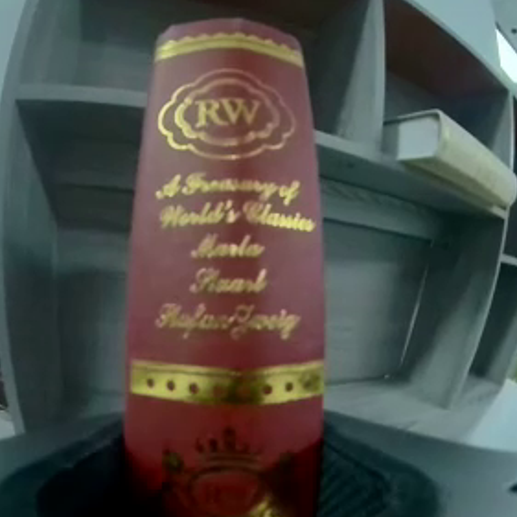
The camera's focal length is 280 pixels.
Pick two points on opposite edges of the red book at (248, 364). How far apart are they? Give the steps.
Actual size ≈ 5.0 cm
Opposite edges: (128, 362), (323, 366)
Apparent size = sqrt((323 - 128)^2 + (366 - 362)^2) = 195 px
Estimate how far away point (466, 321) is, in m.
0.361
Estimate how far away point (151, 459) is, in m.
0.064
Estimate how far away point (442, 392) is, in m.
0.382
